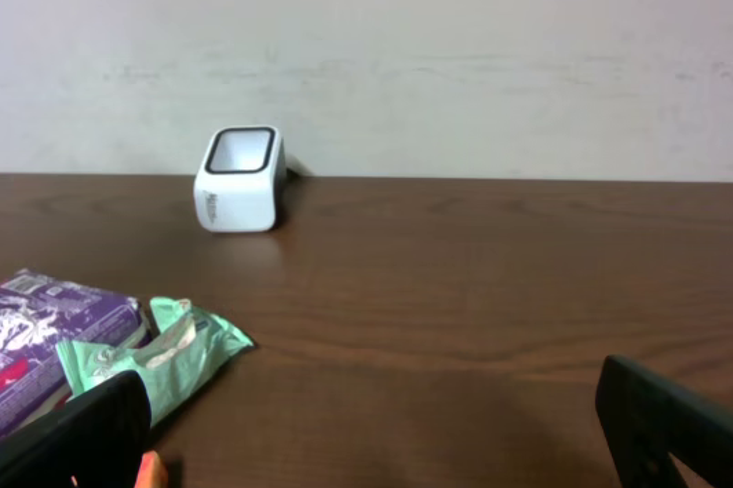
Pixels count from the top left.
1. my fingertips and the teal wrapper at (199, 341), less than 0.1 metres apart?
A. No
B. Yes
A
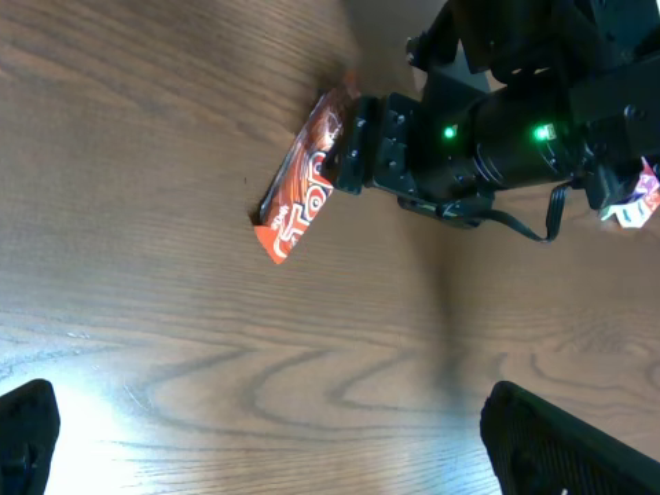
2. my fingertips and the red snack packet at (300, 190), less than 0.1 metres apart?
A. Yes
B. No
B
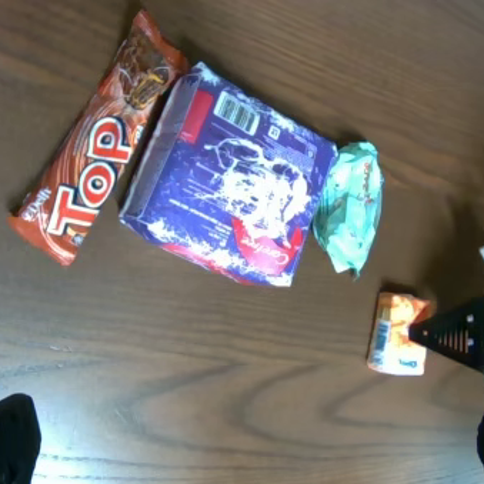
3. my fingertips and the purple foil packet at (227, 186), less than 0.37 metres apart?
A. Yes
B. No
A
